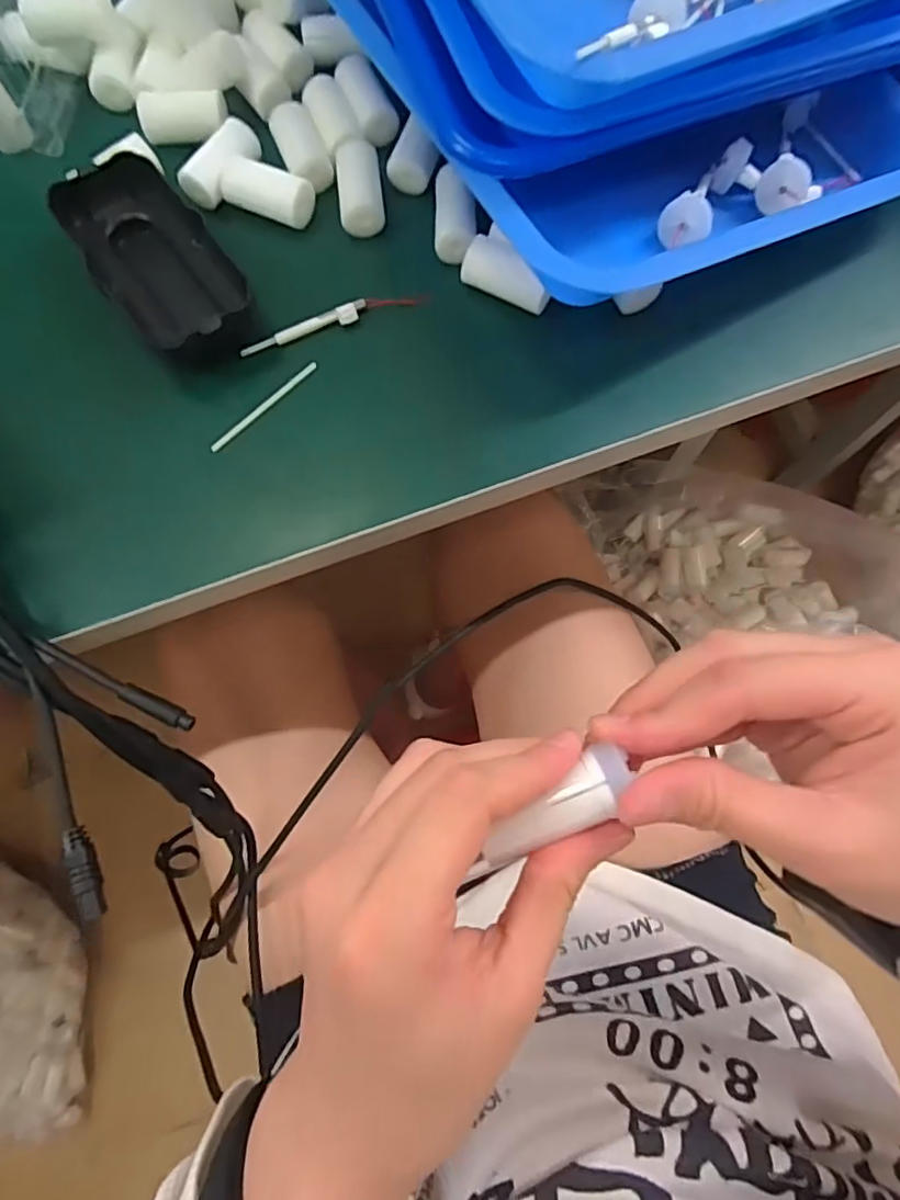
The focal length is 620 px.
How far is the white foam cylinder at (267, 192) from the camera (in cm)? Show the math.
Edges: (221, 174), (315, 210)
True span ≈ 4.9 cm
Apparent span = √((315 − 221)² + (210 − 174)²) = 101 px
Distance = focal length × true span ÷ apparent span = 620 × 4.9 ÷ 101 = 30.1 cm
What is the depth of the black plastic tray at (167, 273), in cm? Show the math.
Edges: (91, 169), (228, 359)
True span ≈ 10.7 cm
Apparent span = √((228 − 91)² + (359 − 169)²) = 234 px
Distance = focal length × true span ÷ apparent span = 620 × 10.7 ÷ 234 = 28.4 cm
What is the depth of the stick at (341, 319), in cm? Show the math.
Edges: (240, 355), (417, 299)
True span ≈ 8.6 cm
Apparent span = √((417 − 240)² + (355 − 299)²) = 186 px
Distance = focal length × true span ÷ apparent span = 620 × 8.6 ÷ 186 = 28.7 cm
